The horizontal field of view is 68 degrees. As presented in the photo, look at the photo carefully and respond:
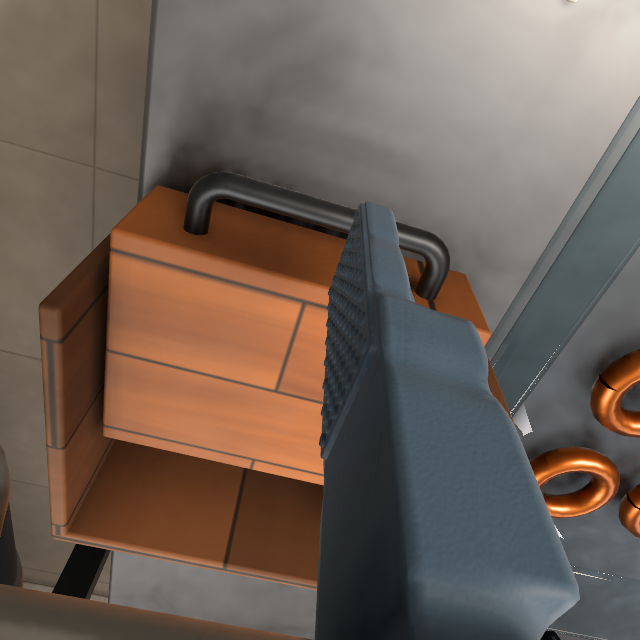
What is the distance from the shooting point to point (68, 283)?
0.175 meters

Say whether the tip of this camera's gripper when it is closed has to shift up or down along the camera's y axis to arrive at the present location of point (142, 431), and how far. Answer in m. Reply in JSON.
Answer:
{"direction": "down", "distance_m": 0.077}

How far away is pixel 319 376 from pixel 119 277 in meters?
0.092

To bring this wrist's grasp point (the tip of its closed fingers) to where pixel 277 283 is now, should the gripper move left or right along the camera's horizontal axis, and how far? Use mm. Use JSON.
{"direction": "left", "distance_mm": 23}

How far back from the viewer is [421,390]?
0.227 feet

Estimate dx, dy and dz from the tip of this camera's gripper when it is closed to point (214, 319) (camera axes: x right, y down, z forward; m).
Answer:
(-0.050, 0.021, 0.053)

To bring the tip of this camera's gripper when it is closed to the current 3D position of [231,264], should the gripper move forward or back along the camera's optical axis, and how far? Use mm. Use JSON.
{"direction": "forward", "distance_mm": 39}

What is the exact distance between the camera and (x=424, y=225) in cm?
23.6

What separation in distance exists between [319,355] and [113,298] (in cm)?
8.7

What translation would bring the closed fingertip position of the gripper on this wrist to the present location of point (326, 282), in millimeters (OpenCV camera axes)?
(-4, 7, 46)

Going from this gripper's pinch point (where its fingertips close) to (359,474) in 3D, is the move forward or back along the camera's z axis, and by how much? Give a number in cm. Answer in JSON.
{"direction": "back", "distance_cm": 7.2}

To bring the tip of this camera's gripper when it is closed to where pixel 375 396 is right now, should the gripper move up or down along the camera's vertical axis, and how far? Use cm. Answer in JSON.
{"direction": "down", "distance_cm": 3.3}

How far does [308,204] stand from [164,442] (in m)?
0.142

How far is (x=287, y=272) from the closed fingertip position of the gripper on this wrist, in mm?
48

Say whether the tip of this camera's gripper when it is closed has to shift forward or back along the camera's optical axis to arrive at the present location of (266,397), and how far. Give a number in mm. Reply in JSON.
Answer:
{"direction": "forward", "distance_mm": 77}

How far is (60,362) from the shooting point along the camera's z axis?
17.7 centimetres

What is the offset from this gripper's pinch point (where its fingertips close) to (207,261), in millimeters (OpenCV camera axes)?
(-49, -1, 38)

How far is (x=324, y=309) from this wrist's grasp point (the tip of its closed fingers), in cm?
5.1

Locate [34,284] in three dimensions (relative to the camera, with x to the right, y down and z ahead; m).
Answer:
(-0.715, -0.089, 1.193)

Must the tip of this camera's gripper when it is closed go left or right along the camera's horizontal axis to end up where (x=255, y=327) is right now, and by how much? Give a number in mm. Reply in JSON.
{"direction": "left", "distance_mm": 33}
